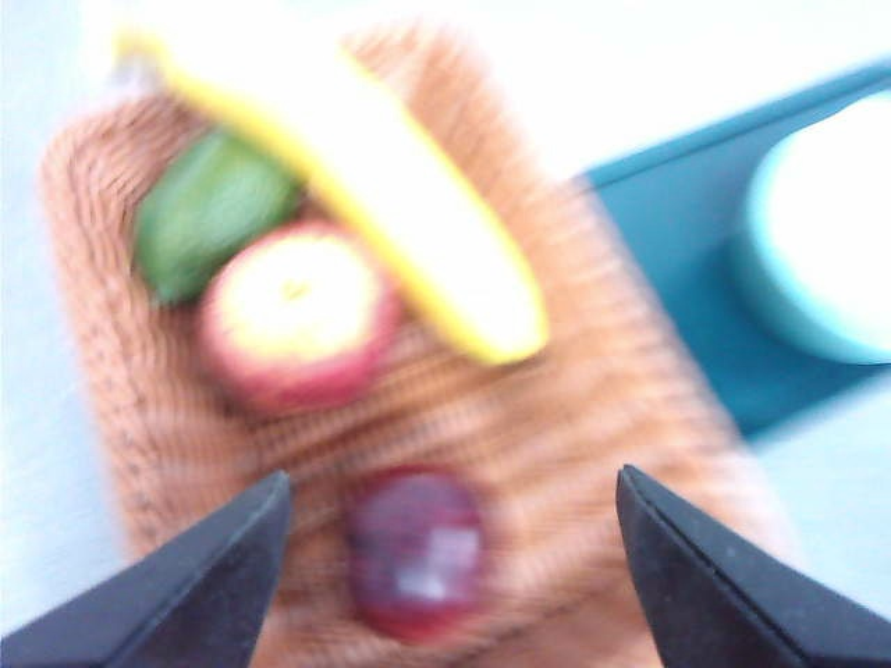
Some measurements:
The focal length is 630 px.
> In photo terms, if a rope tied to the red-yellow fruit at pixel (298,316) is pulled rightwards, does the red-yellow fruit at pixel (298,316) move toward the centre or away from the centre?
toward the centre
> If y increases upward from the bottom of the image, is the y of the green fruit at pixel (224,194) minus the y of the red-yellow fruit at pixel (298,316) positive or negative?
positive
